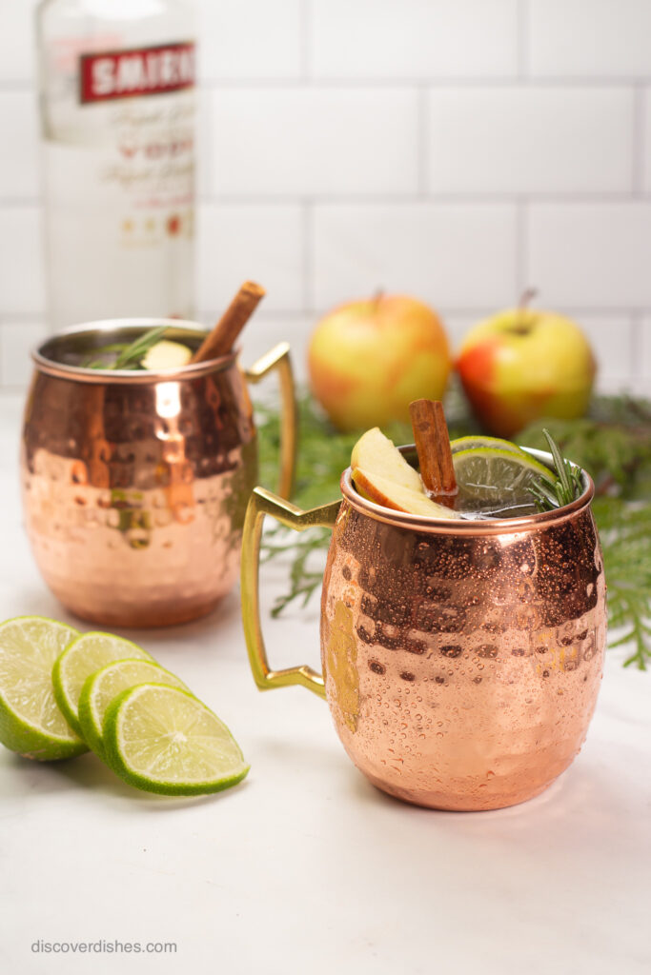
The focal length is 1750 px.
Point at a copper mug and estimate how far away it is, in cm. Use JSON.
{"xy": [450, 644], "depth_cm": 54.1}
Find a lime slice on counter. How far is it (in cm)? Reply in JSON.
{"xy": [171, 742], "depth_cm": 59.1}
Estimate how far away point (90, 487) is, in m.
0.684
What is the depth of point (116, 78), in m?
0.950
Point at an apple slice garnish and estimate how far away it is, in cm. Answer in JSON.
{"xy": [396, 494], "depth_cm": 55.4}
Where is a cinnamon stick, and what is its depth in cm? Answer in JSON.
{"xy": [434, 449], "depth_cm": 56.8}
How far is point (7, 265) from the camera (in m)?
1.125
